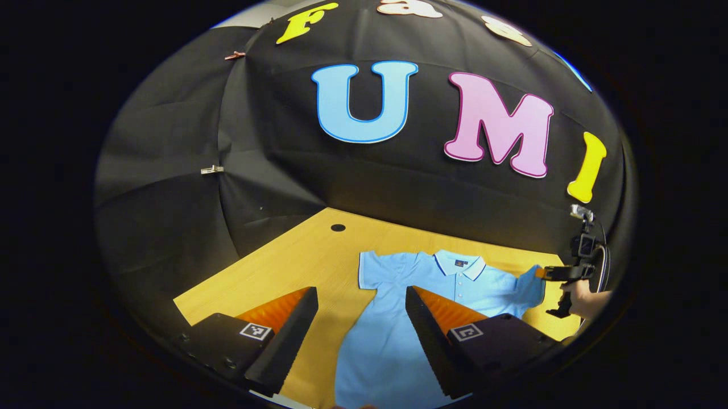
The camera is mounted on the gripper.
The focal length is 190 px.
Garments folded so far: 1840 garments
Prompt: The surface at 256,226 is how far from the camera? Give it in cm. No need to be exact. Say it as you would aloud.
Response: sixty-nine centimetres

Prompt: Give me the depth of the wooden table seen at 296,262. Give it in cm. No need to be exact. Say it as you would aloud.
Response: forty-four centimetres

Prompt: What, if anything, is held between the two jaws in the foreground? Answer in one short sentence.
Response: The jaws are open and nothing is held between them.

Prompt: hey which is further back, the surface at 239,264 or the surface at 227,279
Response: the surface at 239,264

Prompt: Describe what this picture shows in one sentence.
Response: A fisheye view shows a gripper with orange-lined fingers over a wooden table where a light blue polo shirt is laid out, with a second gripper held at the right and colourful letters on a black cloth backdrop.

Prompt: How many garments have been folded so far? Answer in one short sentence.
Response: So far, 1840 garments have been folded.

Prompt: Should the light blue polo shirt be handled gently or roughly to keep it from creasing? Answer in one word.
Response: Gently

